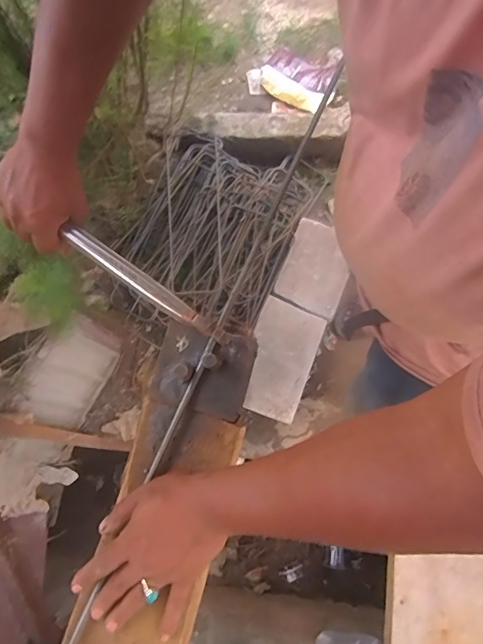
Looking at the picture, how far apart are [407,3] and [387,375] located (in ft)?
1.661

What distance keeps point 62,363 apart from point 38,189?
2.595ft

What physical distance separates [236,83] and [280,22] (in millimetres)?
284

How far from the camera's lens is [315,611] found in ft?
4.772

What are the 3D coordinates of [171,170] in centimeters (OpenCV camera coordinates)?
(-22.0, -47.4, 134.0)

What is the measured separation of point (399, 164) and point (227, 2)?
1640 millimetres

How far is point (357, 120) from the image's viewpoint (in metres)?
0.357

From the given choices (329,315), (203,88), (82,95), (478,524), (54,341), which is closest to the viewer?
(478,524)

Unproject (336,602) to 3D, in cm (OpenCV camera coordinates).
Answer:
(33.9, 100.4, 153.4)

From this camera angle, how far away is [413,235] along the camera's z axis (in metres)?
0.302

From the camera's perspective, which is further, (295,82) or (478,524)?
(295,82)

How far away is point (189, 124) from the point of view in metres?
1.396

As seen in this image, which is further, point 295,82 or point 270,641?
point 295,82

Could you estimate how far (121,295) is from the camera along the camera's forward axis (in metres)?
1.248

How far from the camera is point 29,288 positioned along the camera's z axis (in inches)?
30.09

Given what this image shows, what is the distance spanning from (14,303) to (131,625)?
0.650 m

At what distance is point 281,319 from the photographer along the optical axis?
1.299 meters

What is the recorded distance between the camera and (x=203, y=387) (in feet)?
1.485

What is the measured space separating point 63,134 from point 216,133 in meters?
1.005

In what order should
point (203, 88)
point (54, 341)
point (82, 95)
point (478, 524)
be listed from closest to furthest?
point (478, 524) < point (82, 95) < point (54, 341) < point (203, 88)

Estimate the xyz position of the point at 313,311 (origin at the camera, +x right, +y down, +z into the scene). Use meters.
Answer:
(0.212, -0.032, 1.258)

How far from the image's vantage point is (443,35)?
0.703 ft

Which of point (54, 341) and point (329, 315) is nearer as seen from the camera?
point (54, 341)
